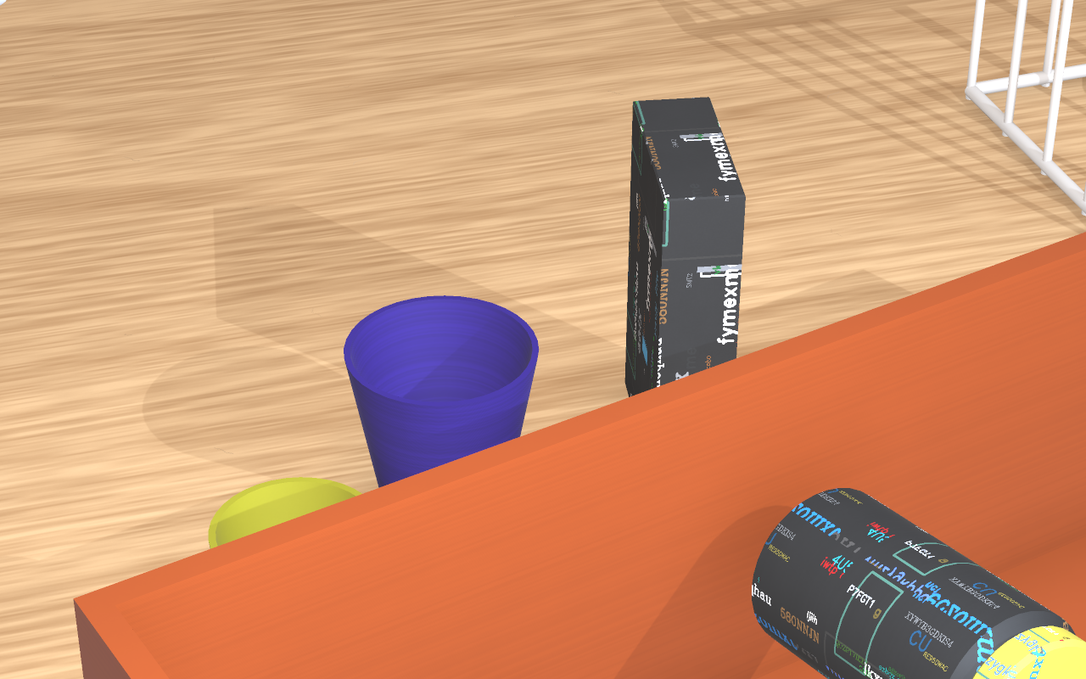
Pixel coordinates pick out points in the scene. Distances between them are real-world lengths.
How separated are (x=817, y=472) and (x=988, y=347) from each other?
0.093m

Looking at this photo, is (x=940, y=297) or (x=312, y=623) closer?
(x=312, y=623)

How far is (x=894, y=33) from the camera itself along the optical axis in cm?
161.3

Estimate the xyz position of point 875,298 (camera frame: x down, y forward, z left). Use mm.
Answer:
(-22, 1360, -178)

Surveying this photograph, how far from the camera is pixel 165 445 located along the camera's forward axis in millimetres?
1248

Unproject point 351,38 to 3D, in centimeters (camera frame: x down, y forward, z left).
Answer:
(-19.0, 160.4, 12.1)

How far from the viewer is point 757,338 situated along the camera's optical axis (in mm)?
1328

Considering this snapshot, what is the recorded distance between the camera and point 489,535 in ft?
3.182

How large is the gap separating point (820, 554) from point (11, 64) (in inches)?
30.12

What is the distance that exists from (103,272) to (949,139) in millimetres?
501

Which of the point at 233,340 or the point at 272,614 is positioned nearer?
the point at 272,614

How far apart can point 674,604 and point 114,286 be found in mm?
447

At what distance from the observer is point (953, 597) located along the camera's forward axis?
37.51 inches

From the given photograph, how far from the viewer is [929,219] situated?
1427 millimetres

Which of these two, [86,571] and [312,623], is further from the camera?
[86,571]

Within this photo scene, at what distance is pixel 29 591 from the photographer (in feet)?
3.792

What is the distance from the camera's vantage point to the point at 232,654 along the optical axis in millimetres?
928
